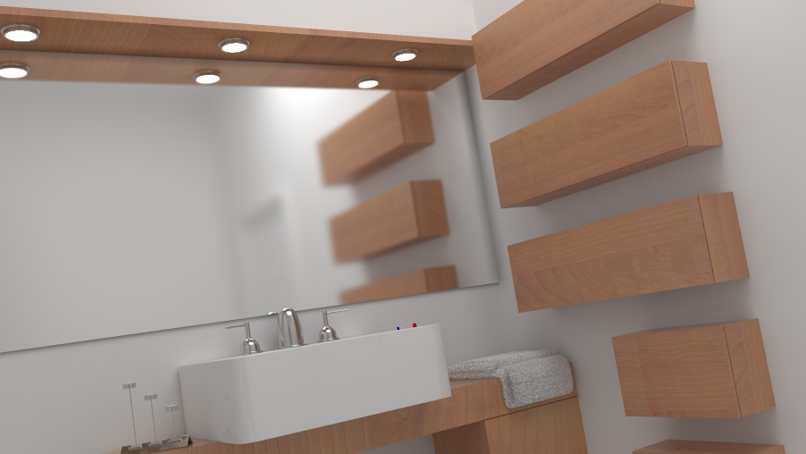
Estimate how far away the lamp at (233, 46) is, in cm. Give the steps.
Edges: (219, 47), (249, 43)
Actual span ~ 9.8 cm
Apparent span = sqrt((249 - 219)**2 + (47 - 43)**2) = 30 px
Focal length ~ 790 px
Distance from the camera = focal length * actual span / apparent span = 790 * 9.8 / 30 = 258.1 cm
